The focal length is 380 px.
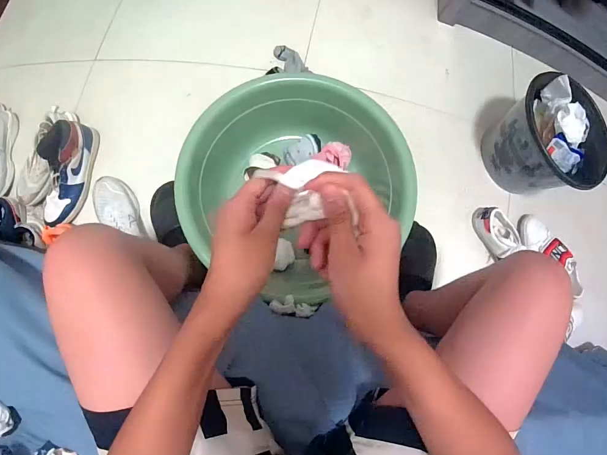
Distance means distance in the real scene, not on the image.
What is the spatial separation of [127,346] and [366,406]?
0.995 feet

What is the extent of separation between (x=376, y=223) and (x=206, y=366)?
0.622ft

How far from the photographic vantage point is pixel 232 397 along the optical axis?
39.9cm

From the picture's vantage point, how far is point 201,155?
28.13 inches

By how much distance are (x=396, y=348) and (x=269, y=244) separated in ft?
0.456

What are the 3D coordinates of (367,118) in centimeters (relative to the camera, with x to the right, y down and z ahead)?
(13.0, -22.1, 73.2)

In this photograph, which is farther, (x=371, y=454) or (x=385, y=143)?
(x=385, y=143)

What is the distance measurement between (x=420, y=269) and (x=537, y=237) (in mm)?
394

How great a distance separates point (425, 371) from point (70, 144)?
88.3cm

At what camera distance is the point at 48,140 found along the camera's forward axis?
761mm

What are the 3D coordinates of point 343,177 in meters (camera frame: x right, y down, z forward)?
(0.032, -0.040, 0.299)

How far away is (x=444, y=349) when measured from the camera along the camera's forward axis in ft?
1.280

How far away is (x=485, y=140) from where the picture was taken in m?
0.913

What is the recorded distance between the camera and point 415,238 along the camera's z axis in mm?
817

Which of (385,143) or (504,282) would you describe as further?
(385,143)

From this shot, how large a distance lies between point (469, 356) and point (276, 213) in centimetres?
24.8

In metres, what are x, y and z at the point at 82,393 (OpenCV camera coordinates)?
(-0.234, 0.170, 0.318)

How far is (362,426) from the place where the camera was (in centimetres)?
41.1

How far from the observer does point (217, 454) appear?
0.350m

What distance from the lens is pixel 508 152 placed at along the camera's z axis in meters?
0.807
